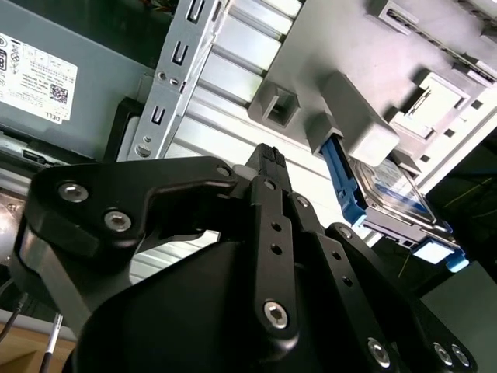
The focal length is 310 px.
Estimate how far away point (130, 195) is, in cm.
8.1
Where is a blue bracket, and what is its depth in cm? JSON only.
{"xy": [344, 184], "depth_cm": 26.6}
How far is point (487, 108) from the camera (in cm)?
35.0
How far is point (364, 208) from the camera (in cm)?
23.7
